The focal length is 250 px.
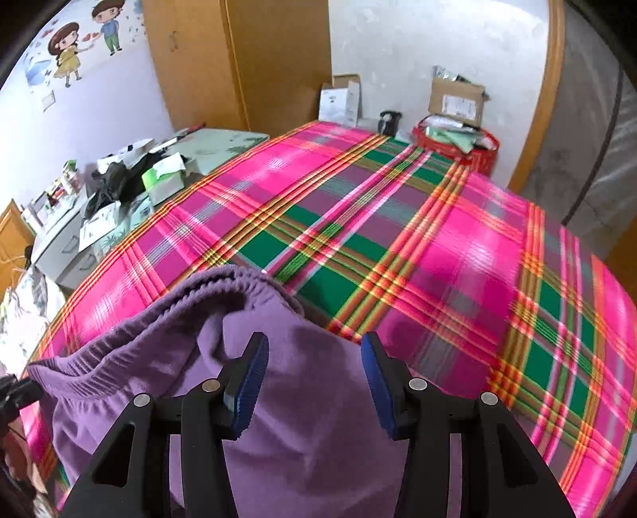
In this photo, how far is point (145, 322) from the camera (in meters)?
0.144

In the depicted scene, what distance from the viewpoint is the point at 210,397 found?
68 millimetres

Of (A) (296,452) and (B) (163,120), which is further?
(B) (163,120)

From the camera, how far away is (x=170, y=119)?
1089 millimetres

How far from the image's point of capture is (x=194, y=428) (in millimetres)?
54

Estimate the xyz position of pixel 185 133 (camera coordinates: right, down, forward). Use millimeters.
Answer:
(-542, -577, 785)

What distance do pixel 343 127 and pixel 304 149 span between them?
11.2cm

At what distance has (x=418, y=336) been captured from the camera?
6.55 inches

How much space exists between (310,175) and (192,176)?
435 millimetres

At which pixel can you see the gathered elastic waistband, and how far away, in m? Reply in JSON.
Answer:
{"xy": [223, 285], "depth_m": 0.156}

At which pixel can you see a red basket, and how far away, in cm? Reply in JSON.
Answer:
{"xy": [478, 155], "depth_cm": 60.5}

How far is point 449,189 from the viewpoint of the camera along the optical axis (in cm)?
26.5

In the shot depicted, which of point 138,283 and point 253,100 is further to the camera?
point 253,100

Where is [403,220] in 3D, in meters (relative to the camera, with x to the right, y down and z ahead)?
(0.088, -0.055, 0.236)

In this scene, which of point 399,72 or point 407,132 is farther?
point 407,132

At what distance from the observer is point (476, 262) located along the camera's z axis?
0.199 meters

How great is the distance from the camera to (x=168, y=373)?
15.1cm

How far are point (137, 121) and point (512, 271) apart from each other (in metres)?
1.707

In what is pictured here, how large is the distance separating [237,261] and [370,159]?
22.7 cm
